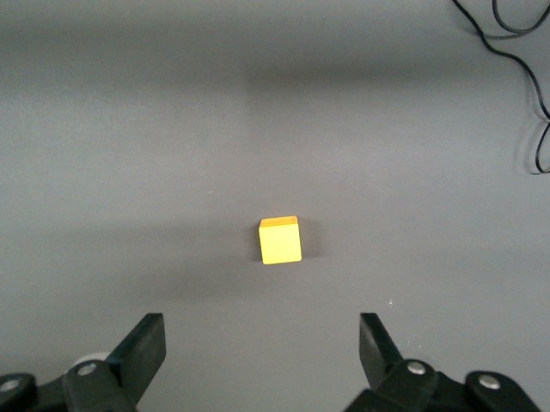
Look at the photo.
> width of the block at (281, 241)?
I'd say 52 mm.
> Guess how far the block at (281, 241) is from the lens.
426 mm, roughly.
